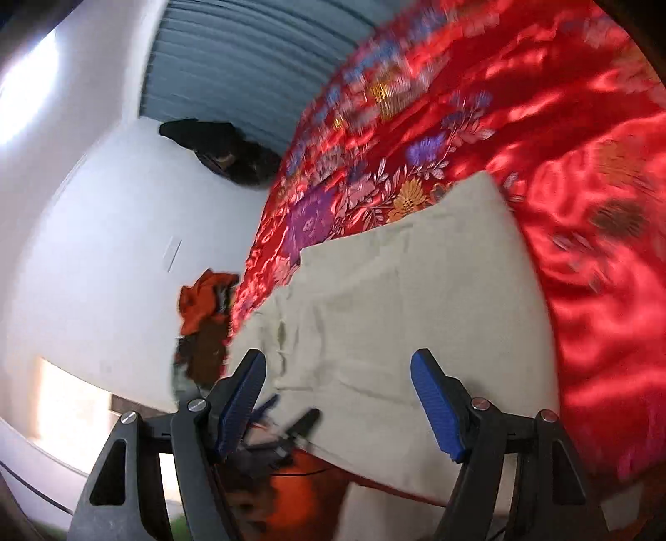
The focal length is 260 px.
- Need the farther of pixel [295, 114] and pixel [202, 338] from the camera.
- Pixel [295, 114].
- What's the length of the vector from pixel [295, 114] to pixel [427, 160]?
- About 241.1 cm.
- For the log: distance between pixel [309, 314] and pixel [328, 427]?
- About 12.0 cm.
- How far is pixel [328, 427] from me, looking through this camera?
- About 18.3 cm.
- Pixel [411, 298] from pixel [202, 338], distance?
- About 160.1 cm.
